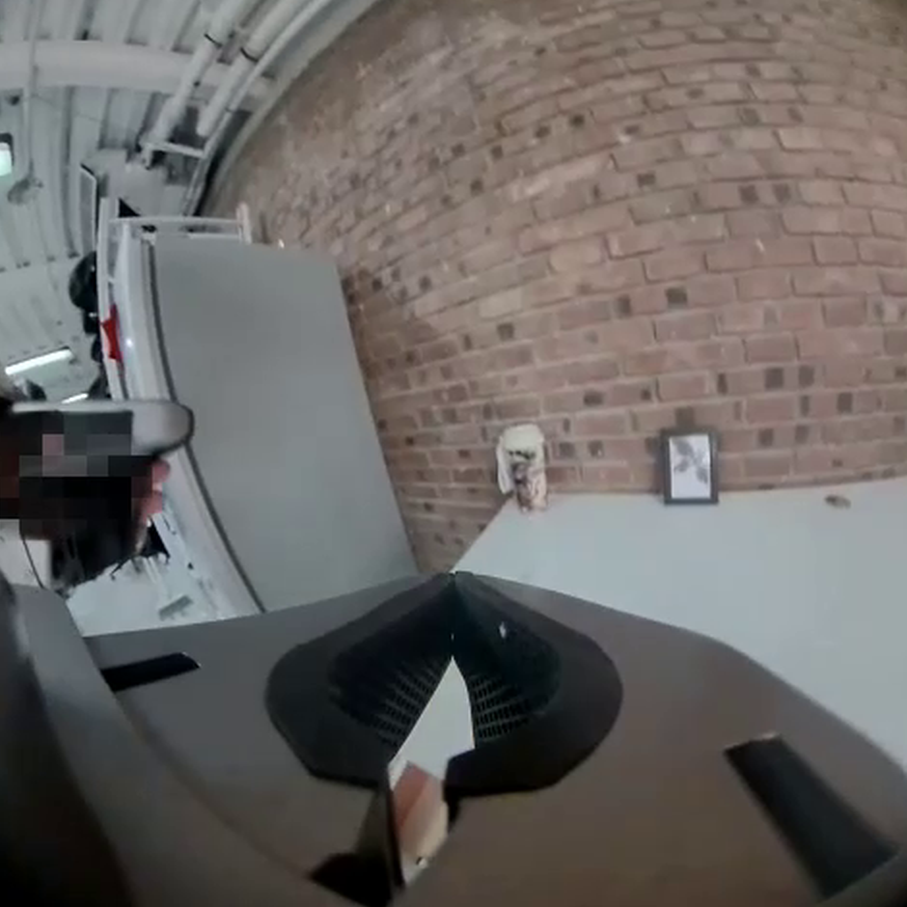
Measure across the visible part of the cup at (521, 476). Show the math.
True size ~ 17.3 cm
Edge pixels: (519, 425), (523, 506)
Apparent size = sqrt((523 - 519)**2 + (506 - 425)**2) = 81 px
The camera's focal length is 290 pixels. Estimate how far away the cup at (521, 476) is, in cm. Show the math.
Distance = focal length * true size / apparent size = 290 * 17.3 / 81 = 61.9 cm
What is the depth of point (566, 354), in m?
0.57
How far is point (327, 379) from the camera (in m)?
0.70
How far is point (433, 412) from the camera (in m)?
0.79
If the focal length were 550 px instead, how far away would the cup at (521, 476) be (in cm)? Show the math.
Distance = focal length * true size / apparent size = 550 * 17.3 / 81 = 117.5 cm
